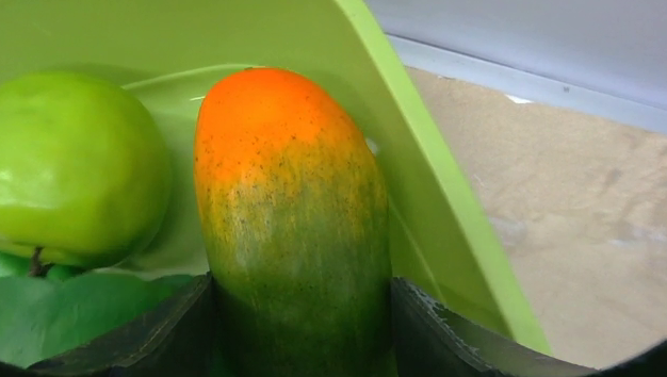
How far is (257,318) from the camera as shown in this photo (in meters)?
0.131

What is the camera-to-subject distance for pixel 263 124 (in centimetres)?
13.8

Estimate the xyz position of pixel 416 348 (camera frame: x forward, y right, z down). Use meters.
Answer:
(0.108, 0.019, 0.037)

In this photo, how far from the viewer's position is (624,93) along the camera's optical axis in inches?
9.66

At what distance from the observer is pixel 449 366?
84 millimetres

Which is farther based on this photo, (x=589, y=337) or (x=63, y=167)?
(x=589, y=337)

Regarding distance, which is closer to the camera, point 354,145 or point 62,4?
point 354,145

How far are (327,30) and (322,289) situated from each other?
3.82 inches

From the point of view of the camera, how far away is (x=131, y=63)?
20.4 cm

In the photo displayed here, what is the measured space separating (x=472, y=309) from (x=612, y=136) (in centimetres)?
14.1

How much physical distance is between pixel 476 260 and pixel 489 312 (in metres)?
0.018

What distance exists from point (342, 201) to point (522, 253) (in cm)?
12.5

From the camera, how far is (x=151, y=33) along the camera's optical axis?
19.2 cm

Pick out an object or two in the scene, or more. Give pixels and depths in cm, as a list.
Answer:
- green apple (54,166): 14.7 cm
- orange-and-green fruit (294,219): 12.8 cm

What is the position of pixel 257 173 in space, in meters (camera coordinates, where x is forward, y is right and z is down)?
(0.130, -0.022, -0.004)

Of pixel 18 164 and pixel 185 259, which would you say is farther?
pixel 185 259

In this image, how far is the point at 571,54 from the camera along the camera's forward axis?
234 mm

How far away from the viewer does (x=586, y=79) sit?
245 mm
